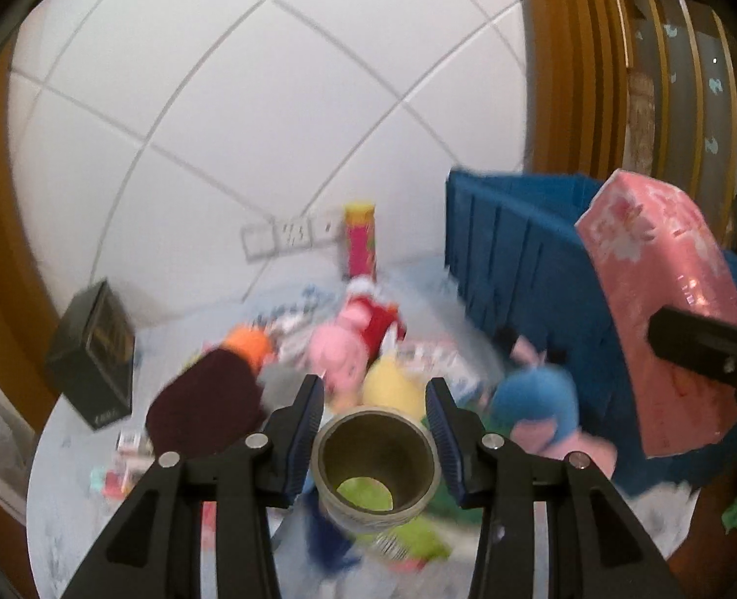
Tell which is farther away: the blue plastic crate seen at (528,250) or the tall pink-and-yellow can seen at (360,240). Reply in plain English.
=> I'd go with the tall pink-and-yellow can.
Please tell me the depth of the pink pig plush seen at (341,351) as seen from the camera. I need it in cm. Reply in plain English.
=> About 40cm.
Please tell me the depth of the blue-bodied plush seen at (537,402) as seen from the camera. I need it in cm. Reply in plain English.
=> I'd say 28cm.
Camera-wise, pixel (561,100) or pixel (346,328), which is closer? Reply in plain English.
=> Pixel (346,328) is the nearer one.
what is distance of pixel (420,280) to the camera
I need it in cm. Reply in plain English.
=> Pixel (420,280) sits about 74cm away.
I'm wondering how far pixel (394,104) is from the pink pig plush seen at (341,351). I need it in cm. Reply in plain English.
=> They're about 59cm apart.
